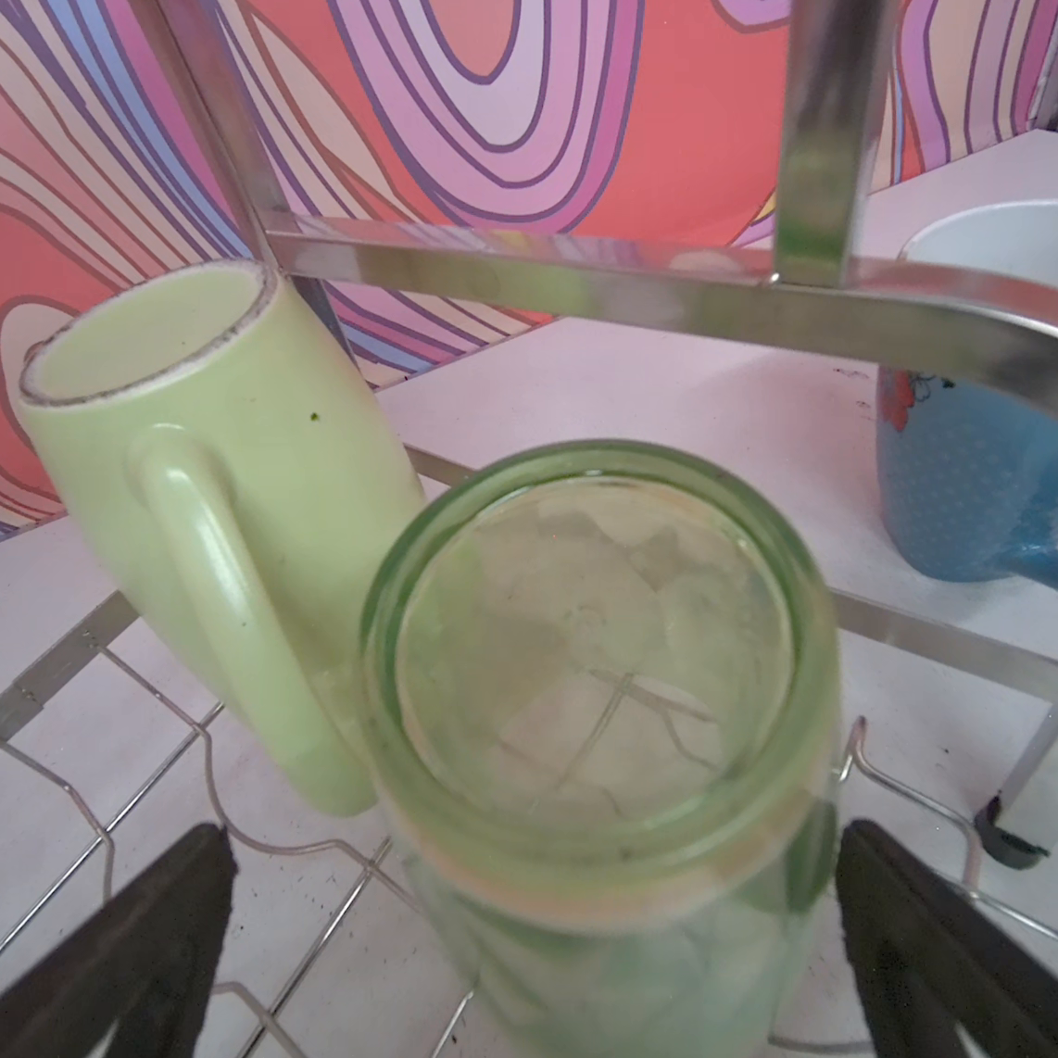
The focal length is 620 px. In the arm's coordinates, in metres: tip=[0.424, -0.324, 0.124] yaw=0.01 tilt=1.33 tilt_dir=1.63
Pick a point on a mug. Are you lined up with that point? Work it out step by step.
Mug: at (233, 476)
Where the gripper would land if lowered straight down: (594, 1047)
Error right in the picture ≈ -0.056 m
Error up in the picture ≈ 0.065 m
Picture right, in the arm's axes = (cos(yaw), sin(yaw)) = (cos(0.01), sin(0.01)) = (1.000, 0.010)
Picture up, in the arm's axes = (-sin(yaw), cos(yaw)) = (-0.010, 1.000)
Move = error right · picture right + error up · picture up = -0.056 · (1.000, 0.010) + 0.065 · (-0.010, 1.000) = (-0.057, 0.064) m
New position = tip + move = (0.424, -0.324) + (-0.057, 0.064) = (0.367, -0.260) m
Distance to move = √((-0.057)² + 0.064²) = 0.086 m
Lined up (within 0.02 m)? 0.086 ≥ 0.02, so no
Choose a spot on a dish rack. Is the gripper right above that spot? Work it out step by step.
Dish rack: at (1004, 333)
Where the gripper would land if lowered straight down: (594, 1047)
Error right in the picture ≈ 0.079 m
Error up in the picture ≈ 0.047 m
Picture right, in the arm's axes = (cos(yaw), sin(yaw)) = (cos(0.01), sin(0.01)) = (1.000, 0.010)
Picture up, in the arm's axes = (-sin(yaw), cos(yaw)) = (-0.010, 1.000)
Move = error right · picture right + error up · picture up = 0.079 · (1.000, 0.010) + 0.047 · (-0.010, 1.000) = (0.079, 0.048) m
New position = tip + move = (0.424, -0.324) + (0.079, 0.048) = (0.503, -0.276) m
Distance to move = √(0.079² + 0.048²) = 0.092 m
Lined up (within 0.02 m)? 0.092 ≥ 0.02, so no
